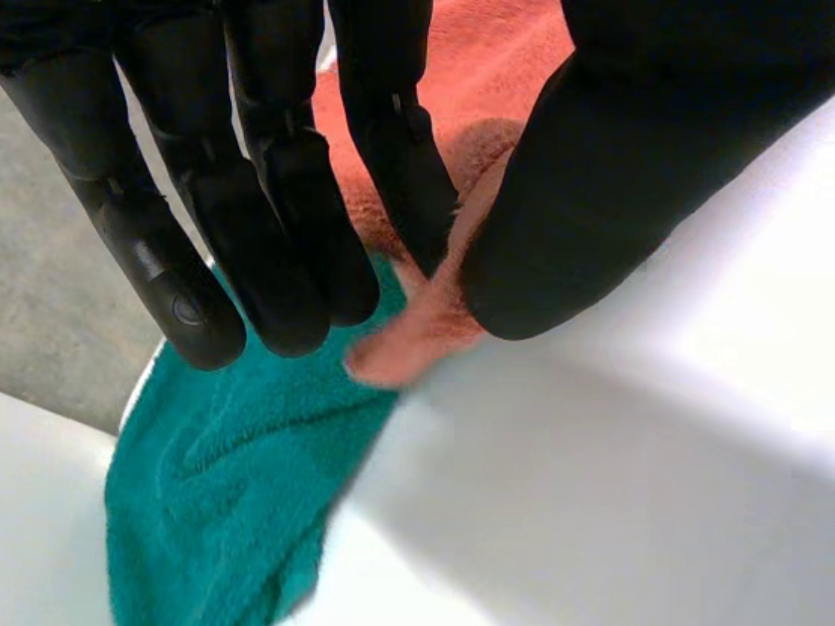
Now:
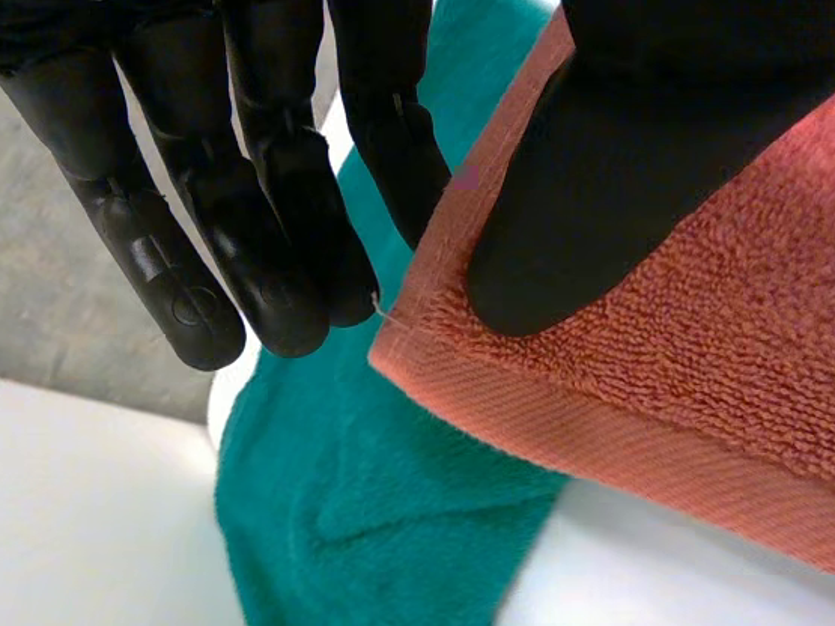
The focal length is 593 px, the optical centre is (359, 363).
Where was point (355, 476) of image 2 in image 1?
[221, 405]
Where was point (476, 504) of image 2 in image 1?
[316, 410]
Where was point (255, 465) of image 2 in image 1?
[148, 444]
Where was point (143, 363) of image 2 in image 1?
[63, 366]
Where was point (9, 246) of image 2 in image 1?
out of view
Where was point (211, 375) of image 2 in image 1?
[132, 386]
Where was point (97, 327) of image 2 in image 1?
[21, 324]
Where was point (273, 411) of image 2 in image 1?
[172, 392]
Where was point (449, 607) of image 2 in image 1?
[282, 505]
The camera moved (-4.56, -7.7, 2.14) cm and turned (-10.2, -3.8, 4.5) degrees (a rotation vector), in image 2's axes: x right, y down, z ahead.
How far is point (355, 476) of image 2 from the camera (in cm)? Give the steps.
In image 1: (221, 405)
Lens distortion: small
Without the rotation = (221, 405) rotated by (10.2, 3.8, -4.5) degrees = (261, 308)
Disparity in y = 308 - 476 = -168 px
Pixels from centre = 308 - 363 = -55 px
Depth = (focal length × move down - pixels from centre × move ahead) / disparity = (593 × (-7.7) - (-55) × 2.14) / (-168) = (-4566.1 - (-117.7)) / (-168) = -4448.4 / (-168) = 26.5 cm
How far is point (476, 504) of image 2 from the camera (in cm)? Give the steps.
In image 1: (316, 410)
Lens distortion: small
Without the rotation = (316, 410) rotated by (10.2, 3.8, -4.5) degrees = (355, 306)
Disparity in y = 306 - 504 = -198 px
Pixels from centre = 306 - 363 = -57 px
Depth = (focal length × move down - pixels from centre × move ahead) / disparity = (593 × (-7.7) - (-57) × 2.14) / (-198) = (-4566.1 - (-121.98)) / (-198) = -4444.12 / (-198) = 22.4 cm
